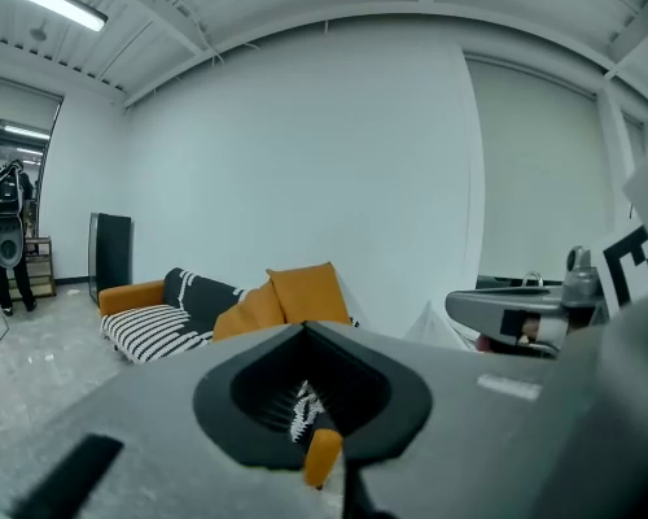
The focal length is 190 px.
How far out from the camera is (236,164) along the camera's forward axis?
1.094 m

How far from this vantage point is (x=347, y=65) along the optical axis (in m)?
0.855

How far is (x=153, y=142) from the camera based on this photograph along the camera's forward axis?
125.1 cm

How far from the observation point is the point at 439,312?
2.826ft

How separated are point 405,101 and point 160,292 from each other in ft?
6.802

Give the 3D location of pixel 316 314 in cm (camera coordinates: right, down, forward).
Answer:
(-2.8, 24.0, 85.1)

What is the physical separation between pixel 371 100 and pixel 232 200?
3.409ft

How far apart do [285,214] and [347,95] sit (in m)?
0.793

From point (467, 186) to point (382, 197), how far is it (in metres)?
0.444

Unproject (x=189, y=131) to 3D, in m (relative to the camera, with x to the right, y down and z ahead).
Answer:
(-1.072, -1.020, 1.144)

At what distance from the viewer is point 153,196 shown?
1310mm

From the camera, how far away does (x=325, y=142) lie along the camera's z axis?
0.963m

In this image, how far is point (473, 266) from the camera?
899 millimetres

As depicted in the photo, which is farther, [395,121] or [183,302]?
[183,302]

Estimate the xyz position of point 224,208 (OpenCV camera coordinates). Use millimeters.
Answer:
(-651, -330, 1152)

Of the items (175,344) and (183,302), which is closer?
(175,344)

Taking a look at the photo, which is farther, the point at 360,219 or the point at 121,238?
the point at 121,238

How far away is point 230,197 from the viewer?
3.716 feet

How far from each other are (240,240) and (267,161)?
0.526 metres

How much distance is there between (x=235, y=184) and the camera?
1114 mm

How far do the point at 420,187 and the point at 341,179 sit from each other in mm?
405
